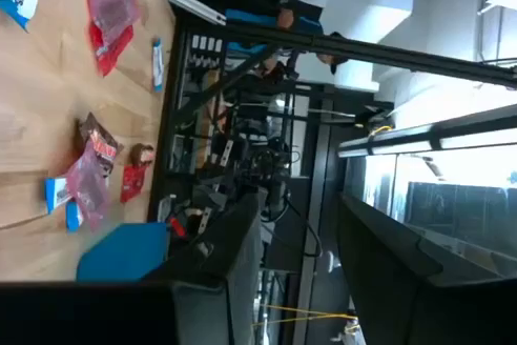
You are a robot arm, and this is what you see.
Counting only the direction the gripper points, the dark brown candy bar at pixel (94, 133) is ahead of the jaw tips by 0.28 m.
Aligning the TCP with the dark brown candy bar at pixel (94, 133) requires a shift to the left.
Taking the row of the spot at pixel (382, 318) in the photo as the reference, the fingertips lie above it.
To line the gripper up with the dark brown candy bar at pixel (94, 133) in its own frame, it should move 0.22 m to the left and 0.06 m down.
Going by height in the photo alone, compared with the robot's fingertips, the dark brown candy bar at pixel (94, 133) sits higher.
